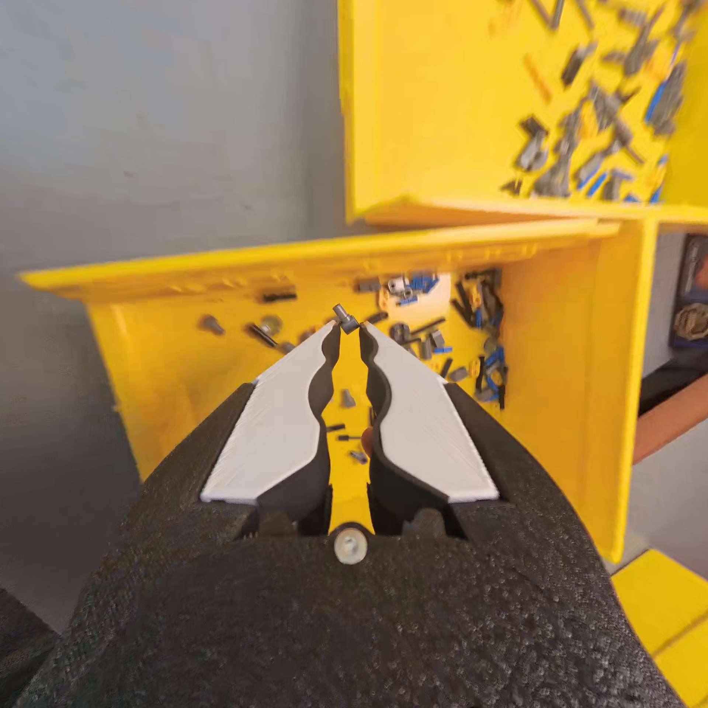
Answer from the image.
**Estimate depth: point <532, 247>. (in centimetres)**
16.6

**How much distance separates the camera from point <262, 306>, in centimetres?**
21.6

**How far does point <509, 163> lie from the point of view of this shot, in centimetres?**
22.9

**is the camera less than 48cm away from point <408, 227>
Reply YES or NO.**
YES

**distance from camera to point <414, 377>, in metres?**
0.098

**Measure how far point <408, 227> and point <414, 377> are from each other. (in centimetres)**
16.9

